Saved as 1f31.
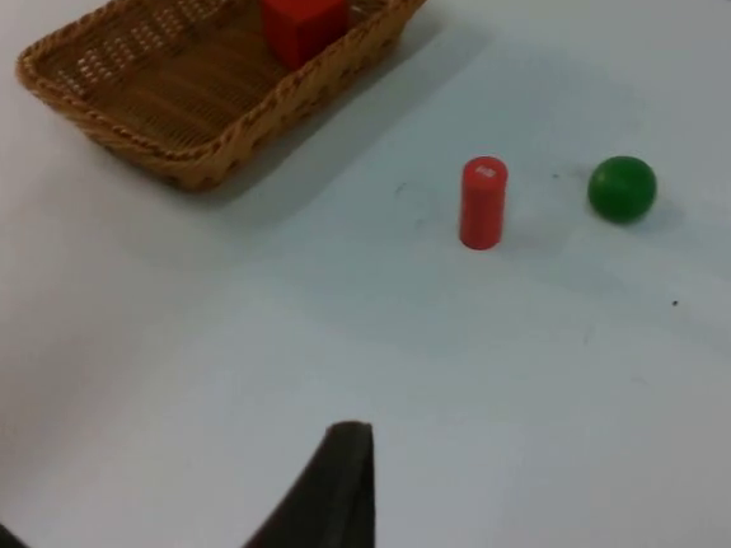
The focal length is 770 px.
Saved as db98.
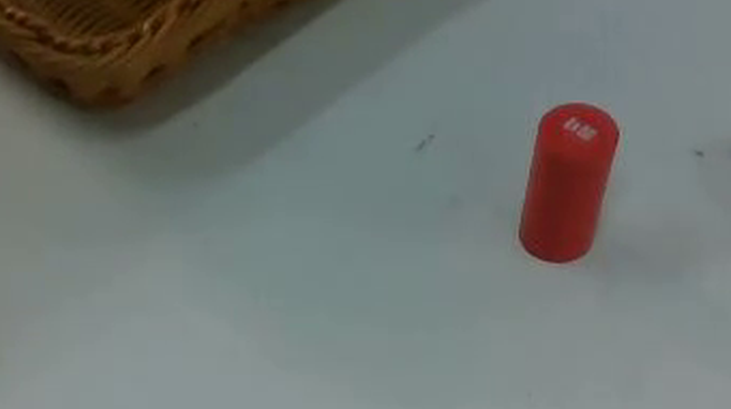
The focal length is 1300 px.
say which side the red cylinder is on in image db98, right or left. Right.
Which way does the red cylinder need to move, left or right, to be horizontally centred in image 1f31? Left.
